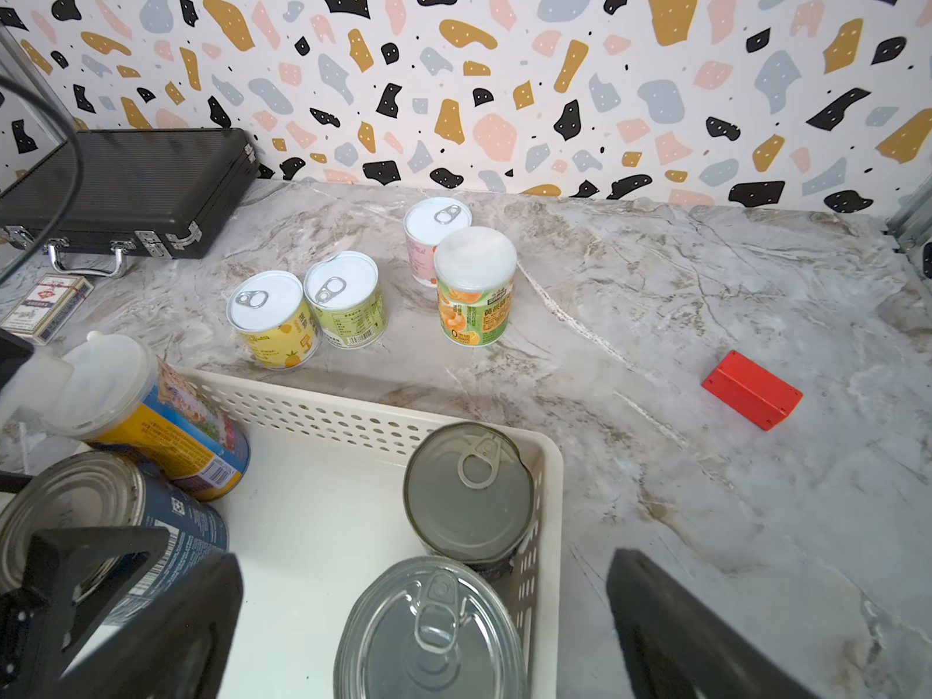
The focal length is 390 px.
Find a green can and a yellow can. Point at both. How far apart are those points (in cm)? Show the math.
Green can: pixel (345, 297), depth ≈ 37.9 cm
Yellow can: pixel (269, 315), depth ≈ 37.3 cm
Difference across the image ≈ 7.3 cm
Depth difference = 37.9 − 37.3 = 0.6 cm
Distance = √(difference across the image² + depth difference²) = √(7.3² + 0.6²) = 7.3 cm
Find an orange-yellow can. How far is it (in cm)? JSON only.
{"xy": [166, 423], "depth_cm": 26.2}
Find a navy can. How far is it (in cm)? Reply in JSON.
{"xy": [76, 514], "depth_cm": 23.1}
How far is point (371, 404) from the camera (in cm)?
28.8
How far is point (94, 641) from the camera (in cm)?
28.4
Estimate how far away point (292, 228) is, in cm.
54.1
